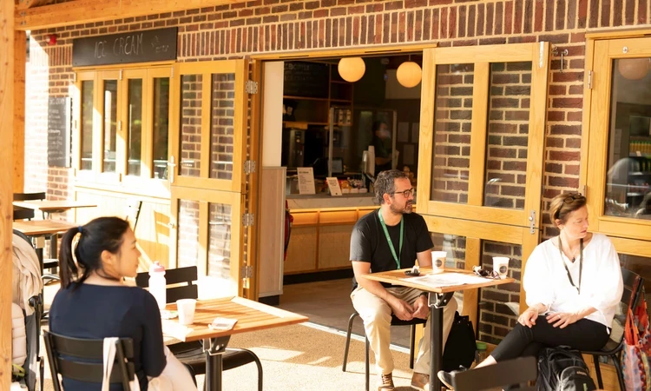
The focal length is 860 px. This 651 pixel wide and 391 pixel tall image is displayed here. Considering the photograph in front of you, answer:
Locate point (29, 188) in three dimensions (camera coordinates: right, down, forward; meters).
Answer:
(-3.71, -0.09, 10.79)

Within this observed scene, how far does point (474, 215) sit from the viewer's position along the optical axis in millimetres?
5707

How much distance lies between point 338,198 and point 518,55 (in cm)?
413

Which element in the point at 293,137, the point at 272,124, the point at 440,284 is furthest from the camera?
the point at 293,137

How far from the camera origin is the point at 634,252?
4.97 m

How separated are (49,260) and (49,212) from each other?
722 mm

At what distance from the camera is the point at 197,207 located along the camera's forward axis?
26.4 feet

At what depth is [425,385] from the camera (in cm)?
519

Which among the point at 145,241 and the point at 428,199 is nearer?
the point at 428,199

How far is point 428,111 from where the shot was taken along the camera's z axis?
597 centimetres

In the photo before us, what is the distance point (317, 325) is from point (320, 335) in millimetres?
350

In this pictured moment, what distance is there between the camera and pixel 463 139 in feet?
19.2

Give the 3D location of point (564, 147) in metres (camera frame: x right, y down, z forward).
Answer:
(1.47, -0.30, 5.29)

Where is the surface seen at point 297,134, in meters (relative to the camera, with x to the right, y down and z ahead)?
(-0.38, -0.83, 11.70)

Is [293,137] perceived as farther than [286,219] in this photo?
Yes

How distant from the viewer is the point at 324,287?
8844 millimetres

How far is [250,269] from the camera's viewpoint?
7609mm

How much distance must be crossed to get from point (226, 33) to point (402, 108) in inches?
221

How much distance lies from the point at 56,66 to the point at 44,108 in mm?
608

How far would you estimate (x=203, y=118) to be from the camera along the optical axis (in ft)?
25.9

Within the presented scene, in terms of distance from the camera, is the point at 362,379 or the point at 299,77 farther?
the point at 299,77

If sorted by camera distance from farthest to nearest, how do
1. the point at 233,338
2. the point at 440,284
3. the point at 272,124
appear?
the point at 272,124, the point at 233,338, the point at 440,284

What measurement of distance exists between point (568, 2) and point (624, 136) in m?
0.89
